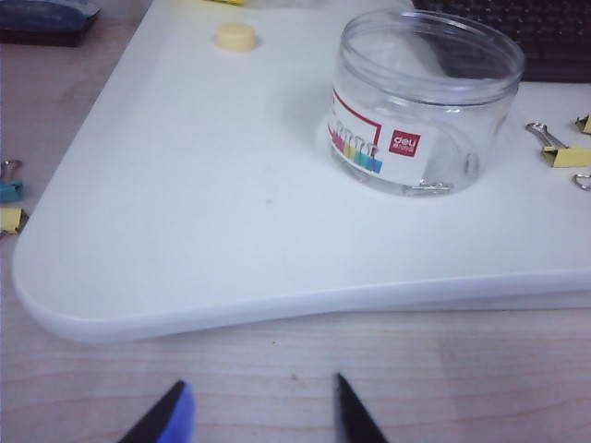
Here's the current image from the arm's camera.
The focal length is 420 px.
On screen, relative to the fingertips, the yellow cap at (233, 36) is higher.
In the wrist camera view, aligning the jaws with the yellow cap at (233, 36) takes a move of 2.1 inches to the left and 1.8 inches up.
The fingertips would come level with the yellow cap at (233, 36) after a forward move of 12.6 inches.
